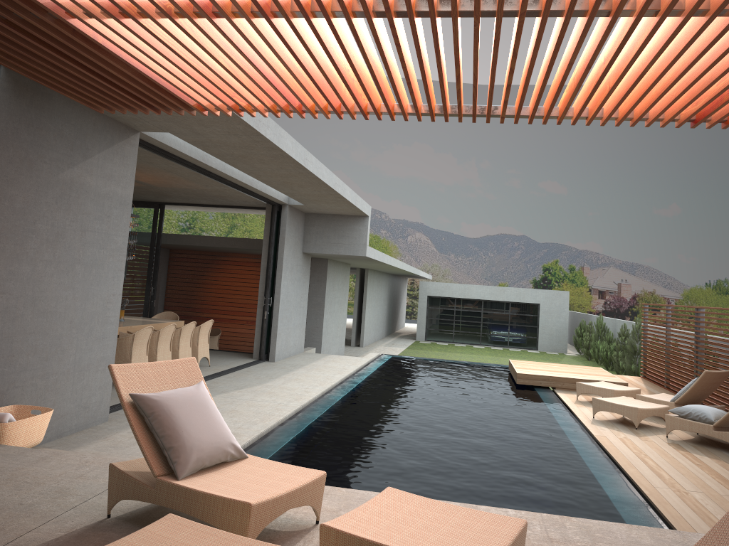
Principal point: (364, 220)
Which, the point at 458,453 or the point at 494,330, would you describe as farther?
the point at 494,330

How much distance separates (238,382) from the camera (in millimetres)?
10122

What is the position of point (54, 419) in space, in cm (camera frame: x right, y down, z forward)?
(-297, 191, 602)

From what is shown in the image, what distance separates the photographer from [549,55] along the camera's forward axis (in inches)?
147

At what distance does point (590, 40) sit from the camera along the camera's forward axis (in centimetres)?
367

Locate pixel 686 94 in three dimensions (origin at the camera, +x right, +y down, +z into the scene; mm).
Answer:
(2216, -863, 4328)

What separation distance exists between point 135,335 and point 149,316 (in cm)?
569

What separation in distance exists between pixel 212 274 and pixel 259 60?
14.5 metres

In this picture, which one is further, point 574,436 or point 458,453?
point 574,436

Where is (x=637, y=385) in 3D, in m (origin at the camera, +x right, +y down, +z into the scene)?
(5.74, 3.48, 13.23)

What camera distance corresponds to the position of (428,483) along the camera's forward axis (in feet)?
18.2

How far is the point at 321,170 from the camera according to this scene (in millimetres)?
9713

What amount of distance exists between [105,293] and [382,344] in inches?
780

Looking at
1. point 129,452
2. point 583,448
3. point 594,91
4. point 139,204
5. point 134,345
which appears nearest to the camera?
point 594,91

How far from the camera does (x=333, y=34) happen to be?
354cm

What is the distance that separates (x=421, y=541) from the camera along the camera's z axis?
9.17 feet

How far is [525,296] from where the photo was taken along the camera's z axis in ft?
94.5

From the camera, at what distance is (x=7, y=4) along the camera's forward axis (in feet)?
11.4

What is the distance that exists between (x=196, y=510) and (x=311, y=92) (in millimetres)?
2918

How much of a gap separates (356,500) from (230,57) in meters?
2.97

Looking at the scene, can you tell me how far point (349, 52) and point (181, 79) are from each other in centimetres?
143

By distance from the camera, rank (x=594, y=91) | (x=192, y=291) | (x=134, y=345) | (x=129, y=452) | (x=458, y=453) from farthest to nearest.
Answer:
(x=192, y=291), (x=134, y=345), (x=458, y=453), (x=129, y=452), (x=594, y=91)

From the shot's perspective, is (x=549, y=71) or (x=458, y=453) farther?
(x=458, y=453)
